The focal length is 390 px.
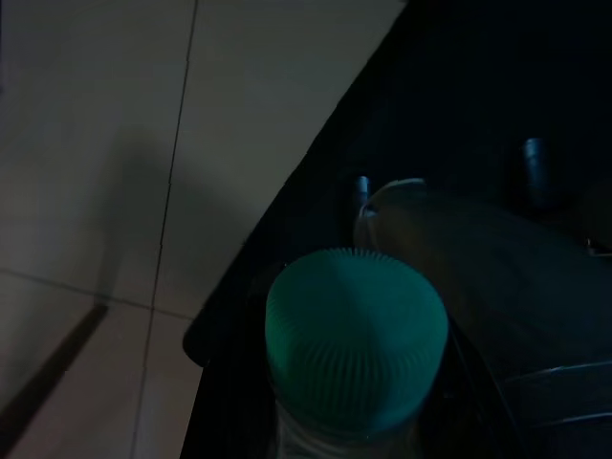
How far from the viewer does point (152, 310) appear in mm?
717

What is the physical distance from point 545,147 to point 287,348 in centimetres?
66.0

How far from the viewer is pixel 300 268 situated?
7.4 centimetres

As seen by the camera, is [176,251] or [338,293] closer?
[338,293]

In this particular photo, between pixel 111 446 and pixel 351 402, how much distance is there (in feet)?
3.179

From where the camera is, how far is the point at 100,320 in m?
0.712

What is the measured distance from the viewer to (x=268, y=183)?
639 millimetres

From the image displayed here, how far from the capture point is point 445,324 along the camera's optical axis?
0.070 metres

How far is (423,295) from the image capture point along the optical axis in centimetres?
7.1

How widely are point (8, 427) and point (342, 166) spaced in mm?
567

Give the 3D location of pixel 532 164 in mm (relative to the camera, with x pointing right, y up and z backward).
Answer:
(341, 98, -601)

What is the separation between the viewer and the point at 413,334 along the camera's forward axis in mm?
65

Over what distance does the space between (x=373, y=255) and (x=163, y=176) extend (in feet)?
2.116

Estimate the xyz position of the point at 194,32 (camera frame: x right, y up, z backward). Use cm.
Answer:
(-18.3, 30.1, -59.3)

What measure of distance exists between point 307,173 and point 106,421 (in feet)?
2.184

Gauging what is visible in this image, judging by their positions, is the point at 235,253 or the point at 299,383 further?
the point at 235,253

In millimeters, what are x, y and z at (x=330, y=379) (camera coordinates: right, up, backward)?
(3, -24, -61)

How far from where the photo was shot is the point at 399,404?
0.202ft

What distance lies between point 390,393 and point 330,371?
10 mm

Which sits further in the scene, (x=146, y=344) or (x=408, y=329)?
(x=146, y=344)

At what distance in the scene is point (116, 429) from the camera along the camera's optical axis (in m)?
0.799
